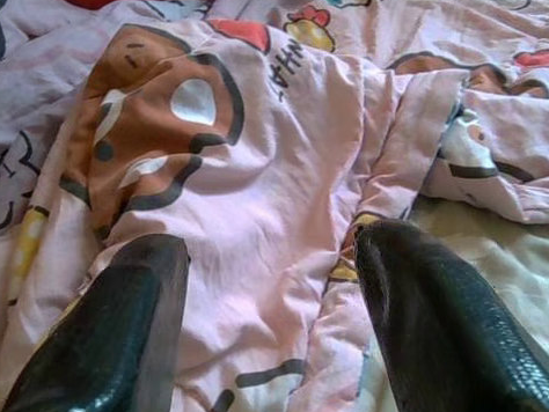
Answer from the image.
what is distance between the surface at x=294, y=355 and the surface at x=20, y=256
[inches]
8.0 inches
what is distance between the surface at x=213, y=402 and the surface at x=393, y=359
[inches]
9.5 inches
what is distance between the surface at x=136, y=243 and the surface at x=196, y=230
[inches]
8.7 inches
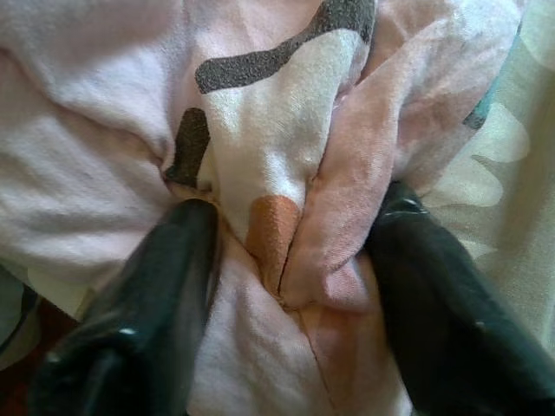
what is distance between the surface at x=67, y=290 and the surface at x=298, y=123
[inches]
3.4 inches
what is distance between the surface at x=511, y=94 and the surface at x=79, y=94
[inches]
4.9 inches
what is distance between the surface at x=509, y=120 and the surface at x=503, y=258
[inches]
1.7 inches
